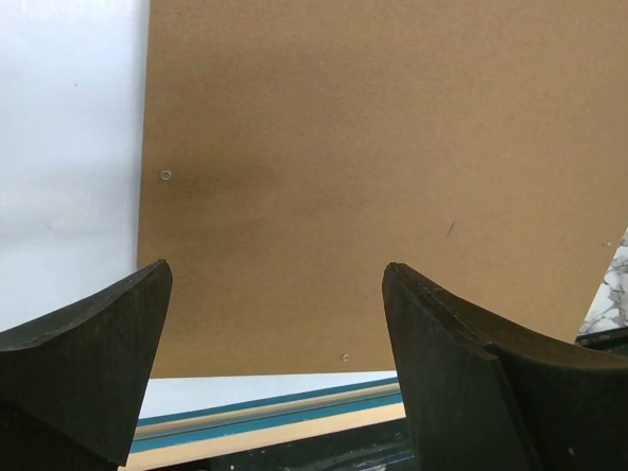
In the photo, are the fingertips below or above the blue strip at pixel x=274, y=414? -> Above.
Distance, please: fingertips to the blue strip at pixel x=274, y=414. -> 155 millimetres.
